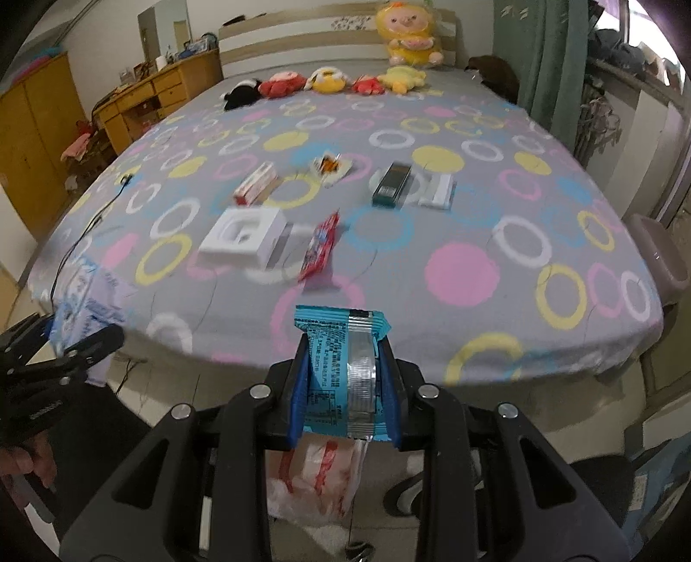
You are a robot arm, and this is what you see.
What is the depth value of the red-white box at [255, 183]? 40.5cm.
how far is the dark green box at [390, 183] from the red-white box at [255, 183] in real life 22.3cm.
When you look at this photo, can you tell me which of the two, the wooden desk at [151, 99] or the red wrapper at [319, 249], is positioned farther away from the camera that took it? The wooden desk.
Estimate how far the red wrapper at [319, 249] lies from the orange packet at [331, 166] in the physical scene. 22.4cm.
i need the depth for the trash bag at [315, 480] 48.1cm.
